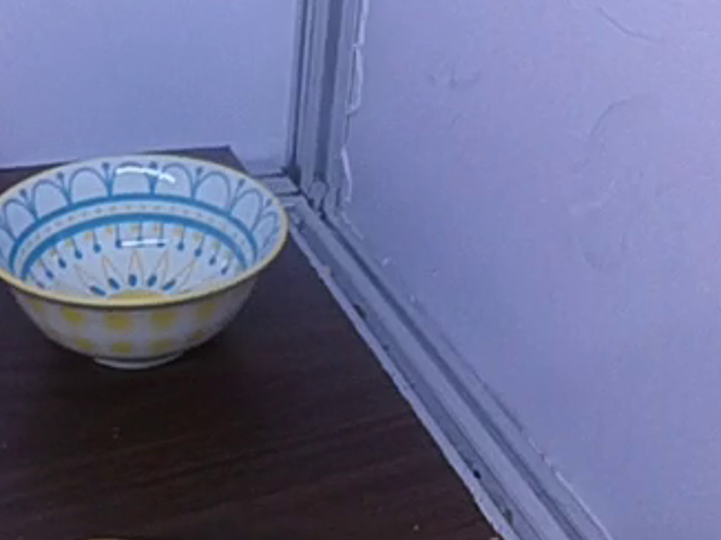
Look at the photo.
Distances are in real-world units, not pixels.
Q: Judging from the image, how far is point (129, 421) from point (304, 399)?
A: approx 6.7 cm
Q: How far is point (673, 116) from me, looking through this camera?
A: Somewhere near 24.5 cm.
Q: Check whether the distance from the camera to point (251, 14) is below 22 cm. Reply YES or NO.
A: NO
